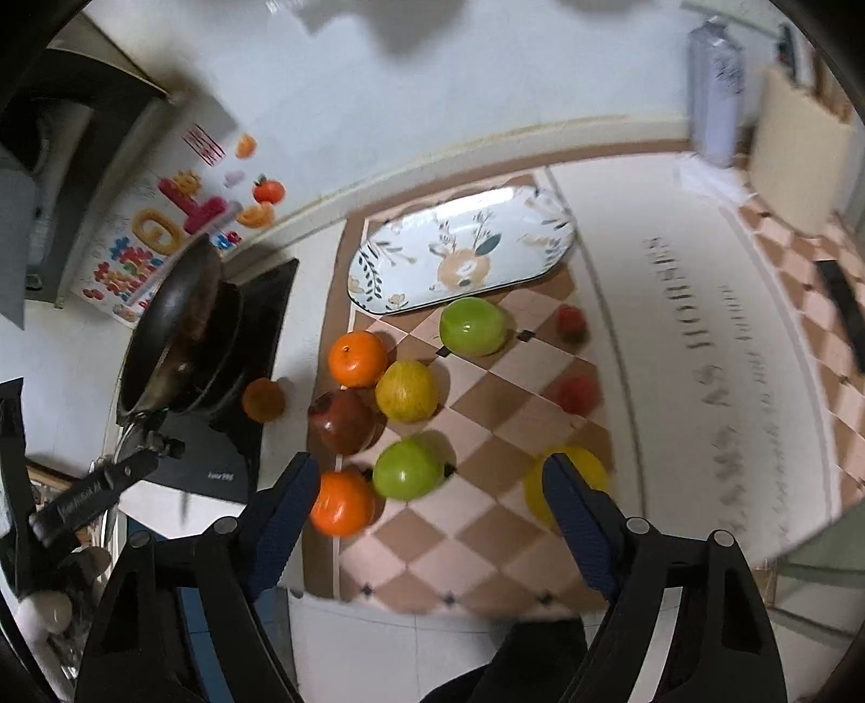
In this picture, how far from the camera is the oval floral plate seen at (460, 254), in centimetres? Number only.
37.6
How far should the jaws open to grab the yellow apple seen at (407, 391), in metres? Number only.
0.061
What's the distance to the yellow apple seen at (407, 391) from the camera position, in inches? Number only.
11.6
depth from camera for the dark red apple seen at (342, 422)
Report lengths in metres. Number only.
0.300
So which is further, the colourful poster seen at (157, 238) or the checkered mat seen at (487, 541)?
colourful poster
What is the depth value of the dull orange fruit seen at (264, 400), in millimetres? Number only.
380
